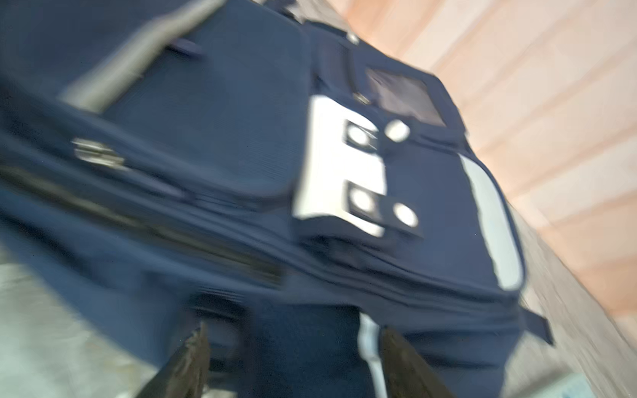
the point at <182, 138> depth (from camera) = 12 centimeters.
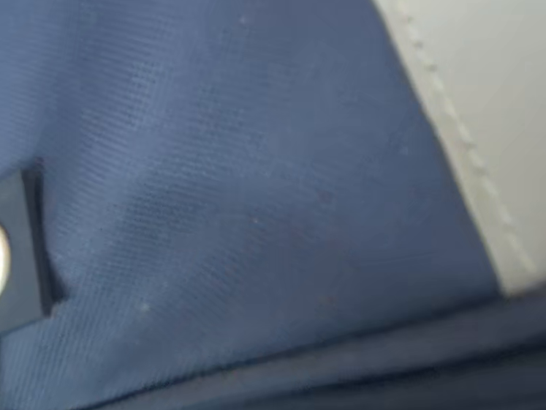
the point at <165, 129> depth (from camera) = 8 centimeters.
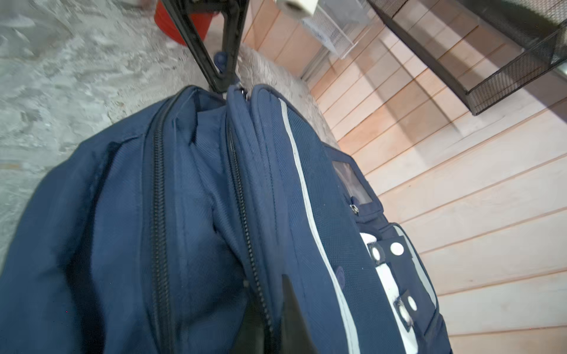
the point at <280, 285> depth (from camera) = 8 centimeters.
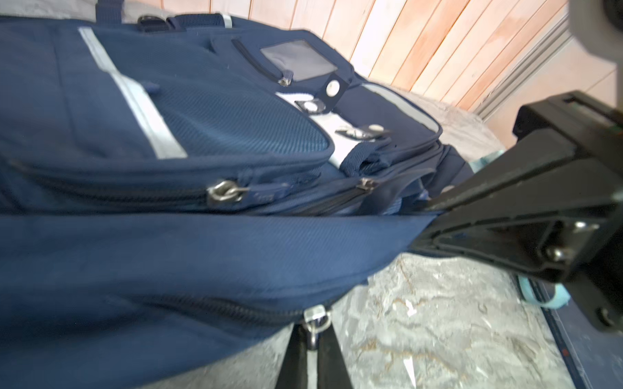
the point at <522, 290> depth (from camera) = 30 centimeters.
